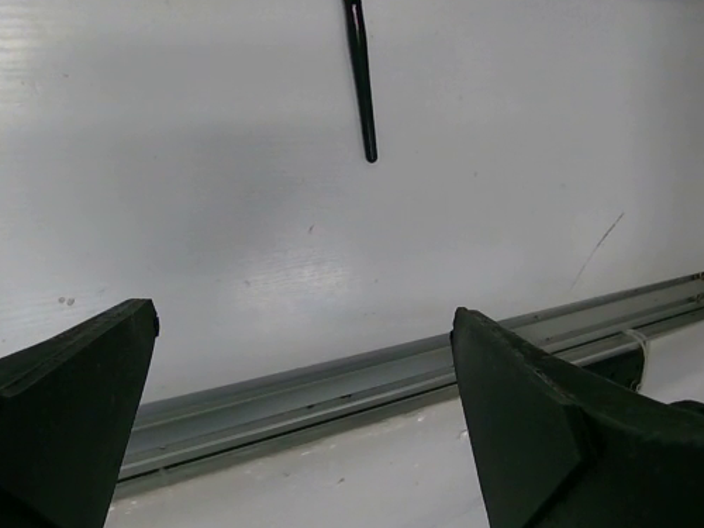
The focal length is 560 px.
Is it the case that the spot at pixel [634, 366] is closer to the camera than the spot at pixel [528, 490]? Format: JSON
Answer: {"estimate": false}
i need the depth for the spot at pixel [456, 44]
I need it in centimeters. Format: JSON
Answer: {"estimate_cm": 40.0}
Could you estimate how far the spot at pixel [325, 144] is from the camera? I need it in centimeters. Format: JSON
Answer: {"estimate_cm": 37.5}
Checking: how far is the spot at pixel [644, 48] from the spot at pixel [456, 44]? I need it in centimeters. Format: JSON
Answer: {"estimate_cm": 20.4}
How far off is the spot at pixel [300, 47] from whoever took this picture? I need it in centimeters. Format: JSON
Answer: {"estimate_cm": 34.6}
